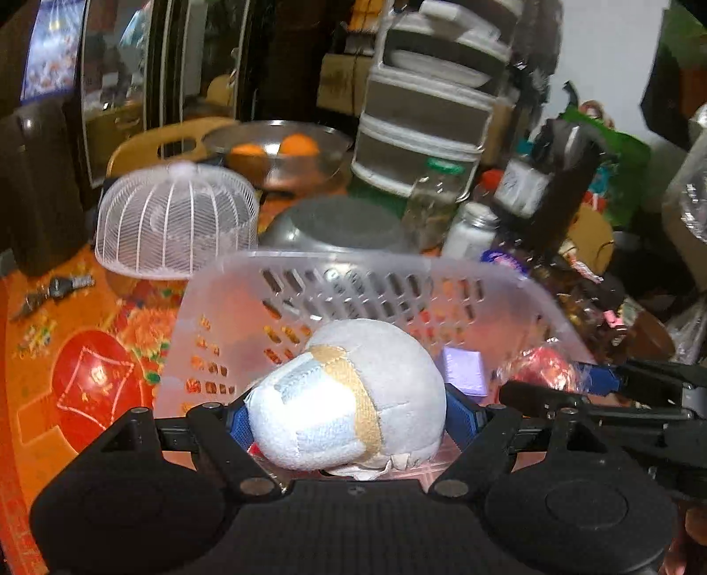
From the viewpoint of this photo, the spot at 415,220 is 0.50 m away.
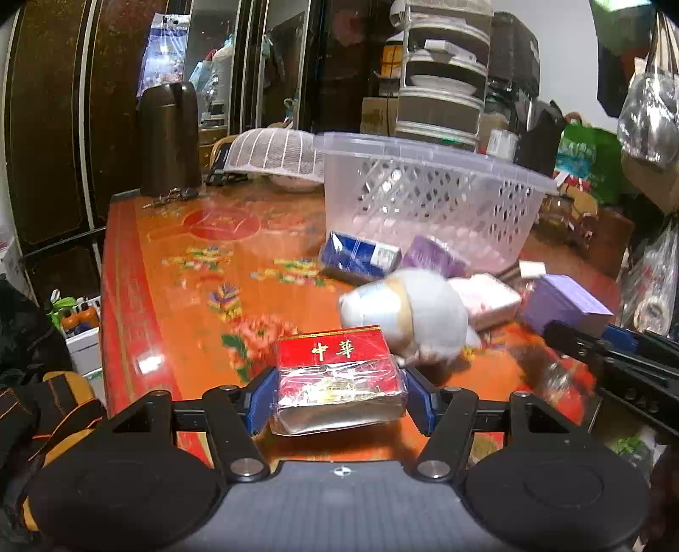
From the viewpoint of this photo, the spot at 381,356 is 0.14 m away.
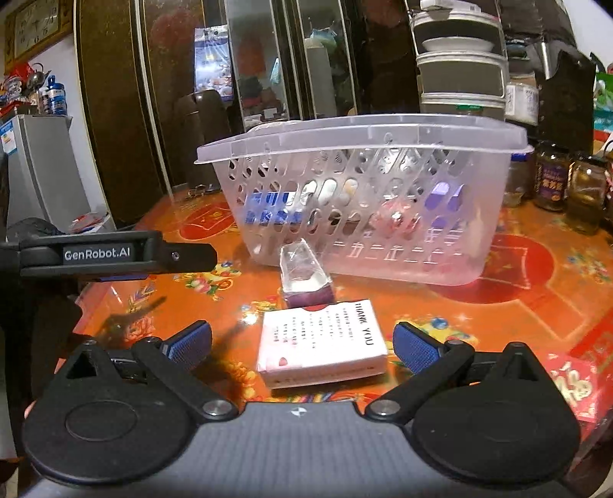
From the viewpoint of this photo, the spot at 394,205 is 0.20 m away.
